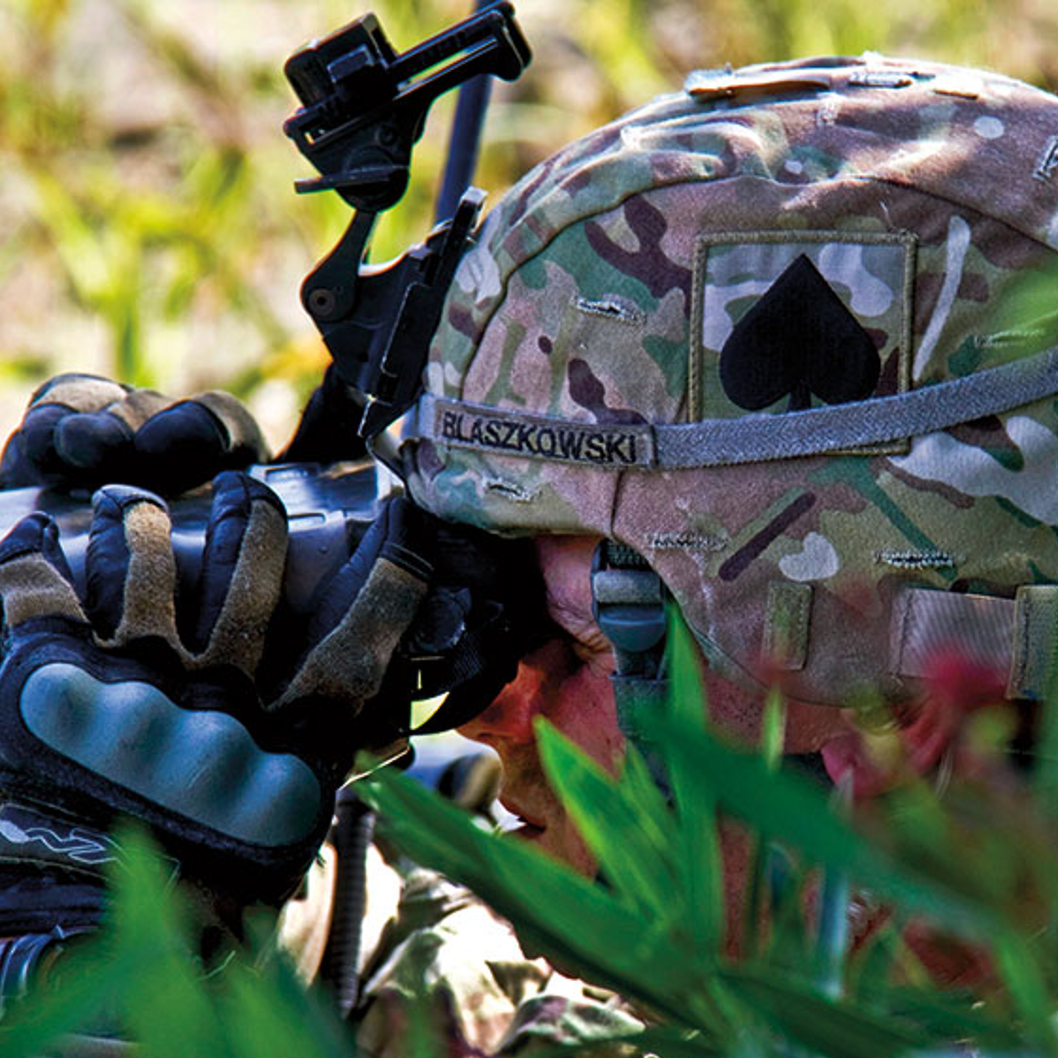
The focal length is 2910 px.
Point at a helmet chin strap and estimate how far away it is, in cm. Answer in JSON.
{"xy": [634, 642], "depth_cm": 103.4}
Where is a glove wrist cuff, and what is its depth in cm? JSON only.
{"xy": [0, 917], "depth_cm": 97.0}
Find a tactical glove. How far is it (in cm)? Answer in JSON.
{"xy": [165, 713], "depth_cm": 97.5}
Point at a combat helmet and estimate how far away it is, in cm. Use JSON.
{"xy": [857, 381], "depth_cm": 99.0}
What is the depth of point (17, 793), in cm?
98.5
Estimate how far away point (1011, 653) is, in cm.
99.7
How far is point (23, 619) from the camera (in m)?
0.991
